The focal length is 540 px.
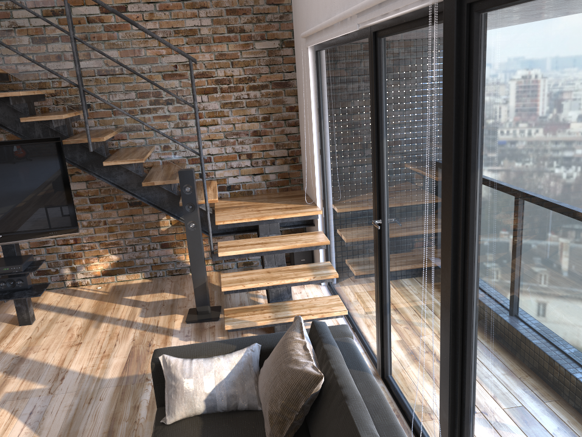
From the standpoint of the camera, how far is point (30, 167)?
401 cm

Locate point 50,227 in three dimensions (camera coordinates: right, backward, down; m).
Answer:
(-1.85, -4.15, 0.07)

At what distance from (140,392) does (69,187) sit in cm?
168

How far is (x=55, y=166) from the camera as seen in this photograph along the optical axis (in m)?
4.03

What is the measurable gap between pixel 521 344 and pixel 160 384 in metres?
1.65

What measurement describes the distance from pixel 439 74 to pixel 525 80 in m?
0.60

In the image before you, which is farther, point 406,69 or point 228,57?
point 228,57

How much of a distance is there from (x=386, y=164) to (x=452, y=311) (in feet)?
3.42

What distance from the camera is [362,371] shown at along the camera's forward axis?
2315 millimetres

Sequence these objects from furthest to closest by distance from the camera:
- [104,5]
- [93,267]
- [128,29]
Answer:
1. [93,267]
2. [128,29]
3. [104,5]

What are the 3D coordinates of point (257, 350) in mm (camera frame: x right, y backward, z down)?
(-160, -2561, 632)

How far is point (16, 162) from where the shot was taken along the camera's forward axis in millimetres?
3984

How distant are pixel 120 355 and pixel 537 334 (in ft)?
9.98

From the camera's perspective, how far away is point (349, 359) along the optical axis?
242cm

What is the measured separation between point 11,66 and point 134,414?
2.54 m

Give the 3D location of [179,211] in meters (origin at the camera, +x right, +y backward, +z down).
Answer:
(-0.98, -4.74, -0.06)

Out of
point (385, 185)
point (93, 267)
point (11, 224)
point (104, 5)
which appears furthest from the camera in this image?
point (93, 267)

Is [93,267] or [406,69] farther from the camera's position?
[93,267]

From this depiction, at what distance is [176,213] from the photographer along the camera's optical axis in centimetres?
475

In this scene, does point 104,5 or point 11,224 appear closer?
point 104,5

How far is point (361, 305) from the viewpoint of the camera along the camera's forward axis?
12.2 ft

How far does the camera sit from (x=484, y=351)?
1.96m

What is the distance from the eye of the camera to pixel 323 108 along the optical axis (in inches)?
170
